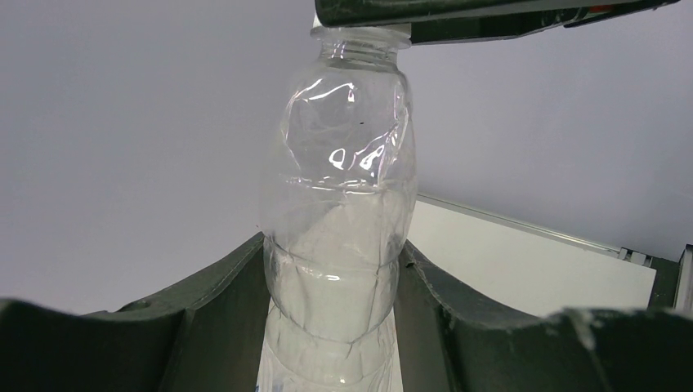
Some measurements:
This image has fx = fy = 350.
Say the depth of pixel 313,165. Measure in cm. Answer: 10.1 centimeters.
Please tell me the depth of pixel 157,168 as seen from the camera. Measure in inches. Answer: 24.5 inches.
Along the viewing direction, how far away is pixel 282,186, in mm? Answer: 105 millimeters.
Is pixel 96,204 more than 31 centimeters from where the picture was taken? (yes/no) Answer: Yes.
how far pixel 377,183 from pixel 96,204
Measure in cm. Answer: 61.9 centimeters.
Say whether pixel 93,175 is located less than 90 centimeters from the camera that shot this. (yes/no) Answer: Yes.
